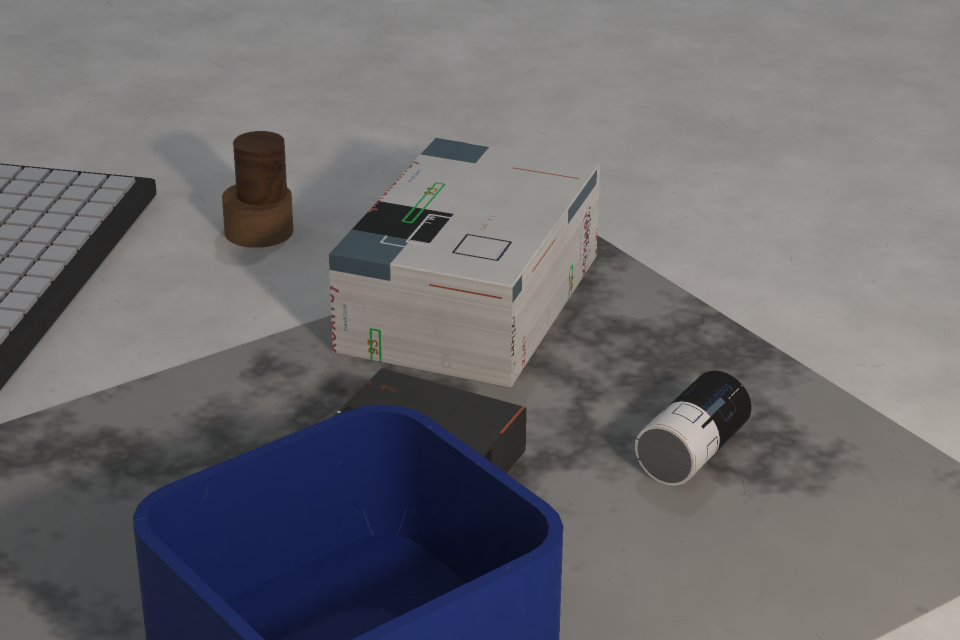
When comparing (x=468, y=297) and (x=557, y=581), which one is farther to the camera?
(x=468, y=297)

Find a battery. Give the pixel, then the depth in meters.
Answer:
(693, 428), 0.887 meters

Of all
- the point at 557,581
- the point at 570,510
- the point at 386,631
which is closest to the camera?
the point at 386,631

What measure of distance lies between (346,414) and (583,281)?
0.287 metres

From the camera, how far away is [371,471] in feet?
2.752

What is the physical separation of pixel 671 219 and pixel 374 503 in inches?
14.59

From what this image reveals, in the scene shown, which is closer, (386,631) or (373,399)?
(386,631)

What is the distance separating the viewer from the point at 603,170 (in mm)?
1204

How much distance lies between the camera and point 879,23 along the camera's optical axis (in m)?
1.433

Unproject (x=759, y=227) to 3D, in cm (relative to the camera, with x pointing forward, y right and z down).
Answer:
(113.5, 17.2, -5.7)

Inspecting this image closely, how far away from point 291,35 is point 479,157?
38.2 cm

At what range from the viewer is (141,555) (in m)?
0.748

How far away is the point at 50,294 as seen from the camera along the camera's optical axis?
103.1 centimetres

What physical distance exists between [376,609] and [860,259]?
0.430m

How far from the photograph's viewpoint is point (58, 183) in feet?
3.762

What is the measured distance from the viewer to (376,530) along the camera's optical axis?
2.808 ft

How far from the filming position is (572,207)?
40.37 inches

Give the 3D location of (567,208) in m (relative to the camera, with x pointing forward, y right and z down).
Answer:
(1.018, 0.048, -0.062)
